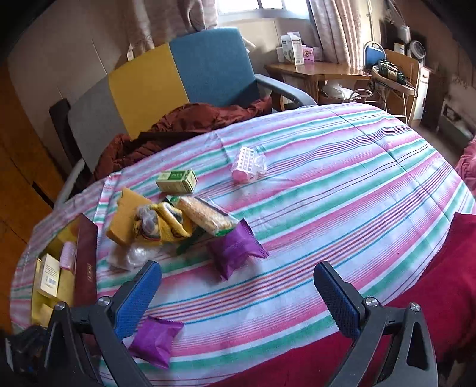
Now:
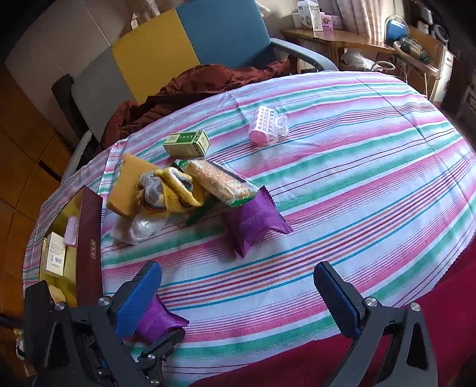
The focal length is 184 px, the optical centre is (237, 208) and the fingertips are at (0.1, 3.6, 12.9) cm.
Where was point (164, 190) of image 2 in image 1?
[159, 222]
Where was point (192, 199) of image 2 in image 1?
[183, 230]
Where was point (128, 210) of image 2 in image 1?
[125, 238]
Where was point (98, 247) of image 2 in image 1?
[94, 272]
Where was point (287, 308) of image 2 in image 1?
[268, 322]
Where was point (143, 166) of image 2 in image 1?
[139, 200]
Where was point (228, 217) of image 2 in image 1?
[213, 246]
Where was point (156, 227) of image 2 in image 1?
[150, 254]
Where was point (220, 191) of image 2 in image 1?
[206, 223]
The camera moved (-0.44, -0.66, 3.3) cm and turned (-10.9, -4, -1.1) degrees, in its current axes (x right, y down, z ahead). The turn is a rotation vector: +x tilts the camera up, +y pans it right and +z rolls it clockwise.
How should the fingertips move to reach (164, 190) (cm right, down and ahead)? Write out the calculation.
In image 1: (159, 222)
Lens distortion: too large to triangulate
Estimated depth ≈ 17.0 cm
Right of the camera ≈ -7.1 cm
Down from the camera ≈ -1.8 cm
Offset = (right, down, depth) - fingertips = (-7.1, -1.8, 17.0) - (0.1, 3.6, 12.9) = (-7.2, -5.4, 4.1) cm
Between the fingers? no
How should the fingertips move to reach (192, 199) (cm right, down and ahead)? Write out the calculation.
In image 1: (183, 230)
Lens distortion: small
With the camera's turn undone = (183, 230) rotated by (10.9, 4, 1.1) degrees = (197, 194)
Shift in x = 197 - 192 = 5 px, too small to triangulate
Estimated depth ≈ 18.9 cm
Right of the camera = (x - centre x) × depth / focal length = (192 - 237) × 18.9 / 184 = -4.6 cm
Down from the camera = (y - centre y) × depth / focal length = (199 - 208) × 18.9 / 184 = -0.9 cm
Offset = (right, down, depth) - fingertips = (-4.6, -0.9, 18.9) - (0.1, 3.6, 12.9) = (-4.7, -4.5, 6.0) cm
Between the fingers? no
